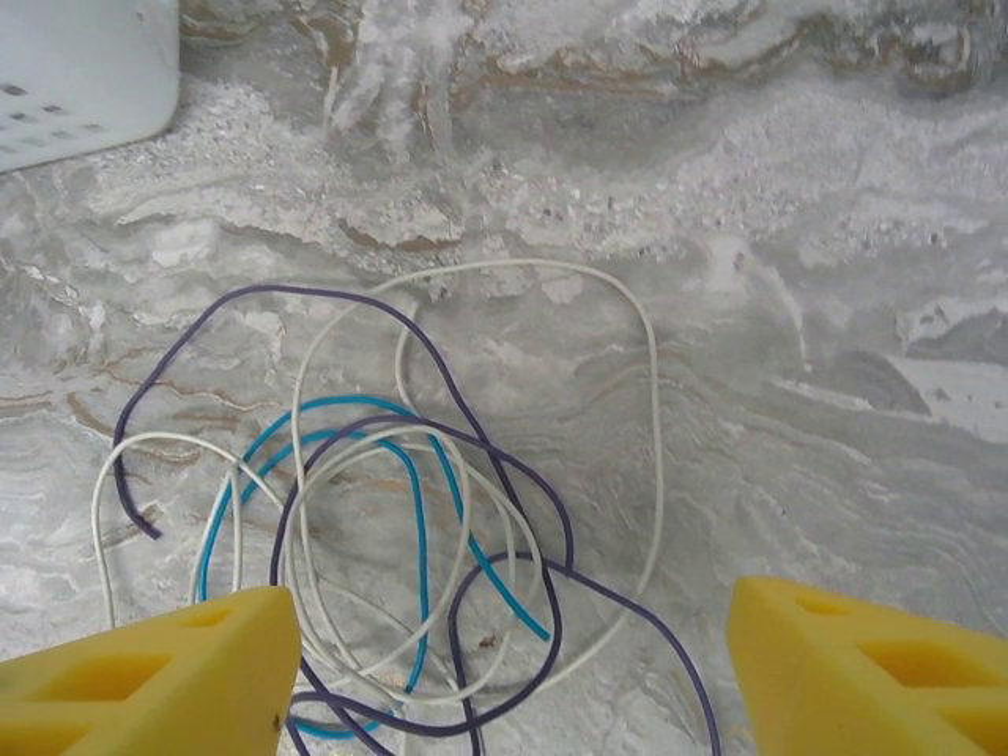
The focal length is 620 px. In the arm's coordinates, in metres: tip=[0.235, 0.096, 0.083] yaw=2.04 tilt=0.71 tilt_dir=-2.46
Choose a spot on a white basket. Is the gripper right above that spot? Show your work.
White basket: pixel (88, 66)
Spot straight below the gripper: (560, 579)
Offset right in the picture ≈ -0.116 m
Offset up in the picture ≈ 0.135 m
Picture right, in the arm's axes = (cos(yaw), sin(yaw)) = (cos(2.04), sin(2.04)) = (-0.452, 0.892)
Picture up, in the arm's axes = (-sin(yaw), cos(yaw)) = (-0.892, -0.452)
Move = offset right × picture right + offset up × picture up = -0.116 × (-0.452, 0.892) + 0.135 × (-0.892, -0.452) = (-0.068, -0.164) m
New position = tip + move = (0.235, 0.096) + (-0.068, -0.164) = (0.167, -0.068) m
Distance to move = √((-0.068)² + (-0.164)²) = 0.178 m
Lined up (within 0.02 m)? 0.178 ≥ 0.02, so no
